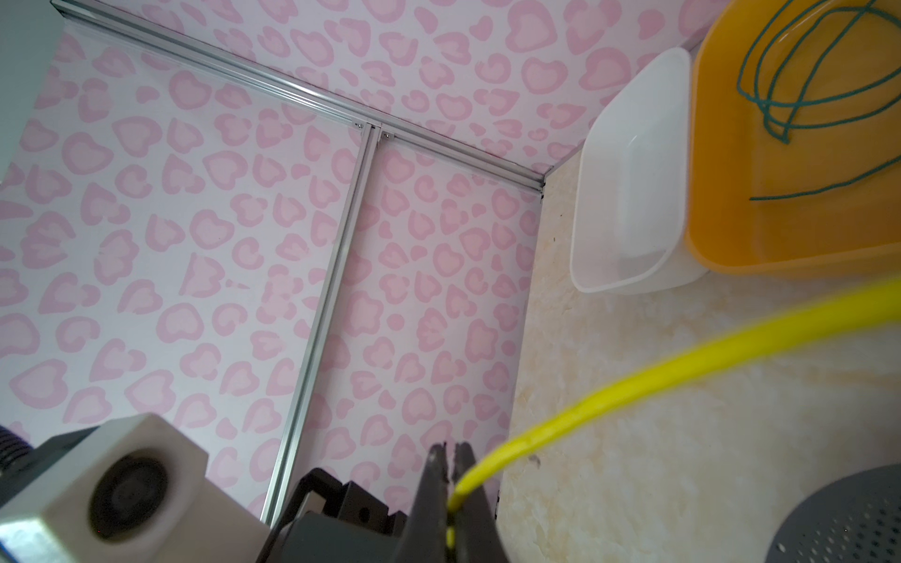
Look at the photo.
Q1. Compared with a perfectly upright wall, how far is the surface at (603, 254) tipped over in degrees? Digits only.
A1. 10

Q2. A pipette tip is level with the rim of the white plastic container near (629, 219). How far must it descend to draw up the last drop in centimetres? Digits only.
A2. 6.8

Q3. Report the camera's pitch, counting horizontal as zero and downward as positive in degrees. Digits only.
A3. 14

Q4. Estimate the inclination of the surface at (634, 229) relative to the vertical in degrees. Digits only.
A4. 87

